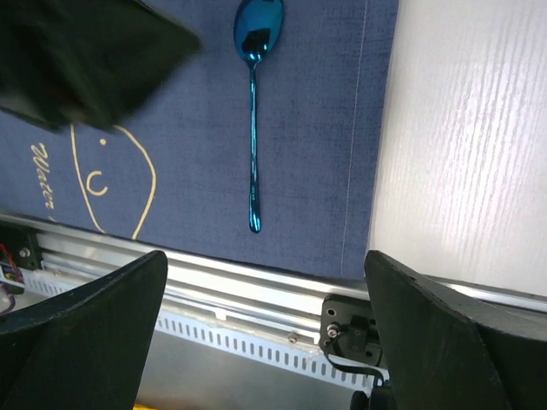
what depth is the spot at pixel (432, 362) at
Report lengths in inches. 3.4 in or so.
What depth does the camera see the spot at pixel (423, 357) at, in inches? 3.6 in from the camera.
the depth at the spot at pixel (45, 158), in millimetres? Looks like 406 mm.
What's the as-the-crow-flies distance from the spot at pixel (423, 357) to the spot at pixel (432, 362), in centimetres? roughly 0.6 cm
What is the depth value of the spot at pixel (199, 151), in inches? Roughly 12.8 in from the viewpoint.
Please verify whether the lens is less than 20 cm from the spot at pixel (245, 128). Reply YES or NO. NO
